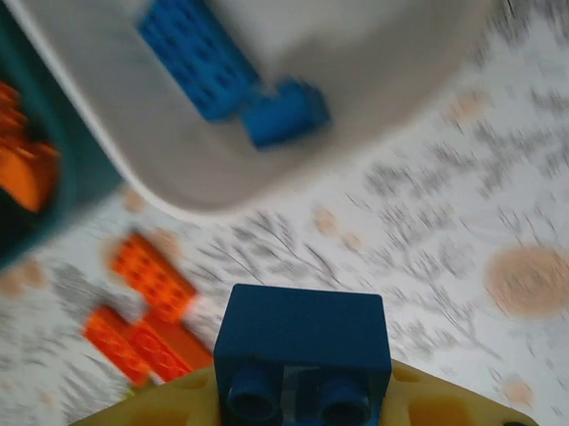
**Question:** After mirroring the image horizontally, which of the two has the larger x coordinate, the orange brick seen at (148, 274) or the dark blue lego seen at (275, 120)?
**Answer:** the orange brick

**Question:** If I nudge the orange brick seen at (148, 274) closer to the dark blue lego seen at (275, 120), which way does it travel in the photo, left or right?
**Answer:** right

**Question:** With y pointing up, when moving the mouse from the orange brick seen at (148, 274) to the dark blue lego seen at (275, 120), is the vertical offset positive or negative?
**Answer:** positive

